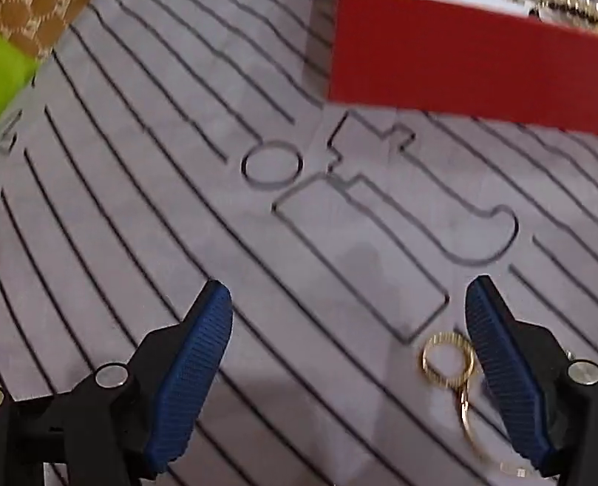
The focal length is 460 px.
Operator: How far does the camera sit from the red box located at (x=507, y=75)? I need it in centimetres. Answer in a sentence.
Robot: From the lens, the red box located at (x=507, y=75) is about 18.4 centimetres away.
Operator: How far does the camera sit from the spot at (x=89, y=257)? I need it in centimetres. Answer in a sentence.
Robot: From the lens, the spot at (x=89, y=257) is about 16.9 centimetres away.
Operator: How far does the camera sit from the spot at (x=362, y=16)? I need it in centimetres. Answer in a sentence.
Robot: From the lens, the spot at (x=362, y=16) is about 16.7 centimetres away.
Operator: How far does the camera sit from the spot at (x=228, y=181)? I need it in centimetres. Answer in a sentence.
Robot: From the lens, the spot at (x=228, y=181) is about 18.9 centimetres away.
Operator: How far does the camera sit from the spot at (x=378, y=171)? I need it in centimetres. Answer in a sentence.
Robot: From the lens, the spot at (x=378, y=171) is about 19.5 centimetres away.
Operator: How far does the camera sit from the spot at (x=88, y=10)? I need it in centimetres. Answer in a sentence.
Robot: From the lens, the spot at (x=88, y=10) is about 24.3 centimetres away.
